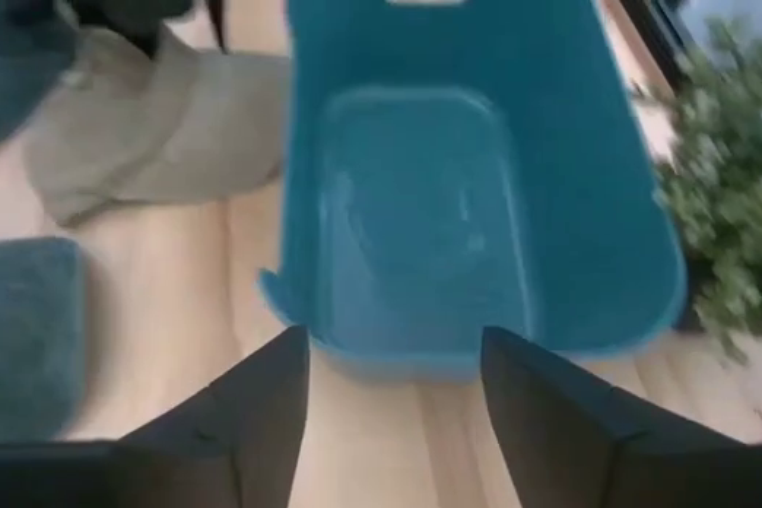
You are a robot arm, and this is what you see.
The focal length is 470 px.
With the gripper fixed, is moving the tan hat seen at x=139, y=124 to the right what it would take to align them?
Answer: yes
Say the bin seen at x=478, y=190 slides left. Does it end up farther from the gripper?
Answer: no
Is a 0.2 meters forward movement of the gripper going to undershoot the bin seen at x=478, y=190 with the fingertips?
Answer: yes
